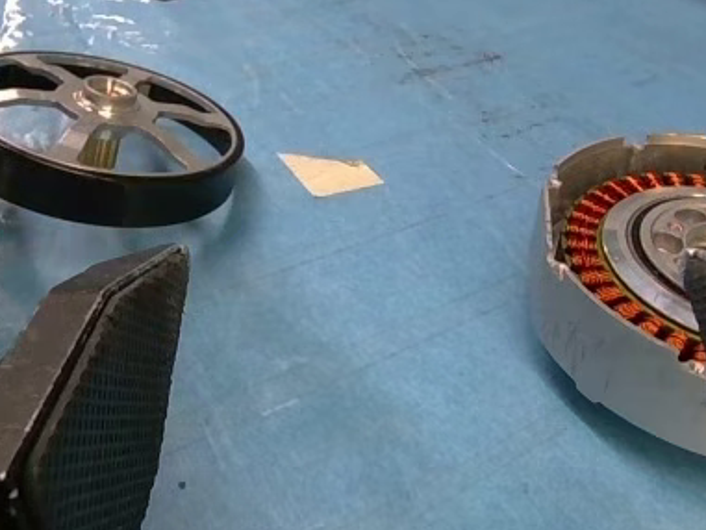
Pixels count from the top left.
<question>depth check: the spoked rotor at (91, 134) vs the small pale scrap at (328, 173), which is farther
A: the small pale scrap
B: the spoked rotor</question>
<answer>A</answer>
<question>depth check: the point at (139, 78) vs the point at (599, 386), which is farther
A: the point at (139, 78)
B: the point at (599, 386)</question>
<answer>A</answer>
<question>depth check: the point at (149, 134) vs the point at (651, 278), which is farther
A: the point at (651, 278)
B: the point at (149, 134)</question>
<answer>B</answer>
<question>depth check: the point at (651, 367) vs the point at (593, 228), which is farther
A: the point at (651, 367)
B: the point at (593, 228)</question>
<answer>B</answer>
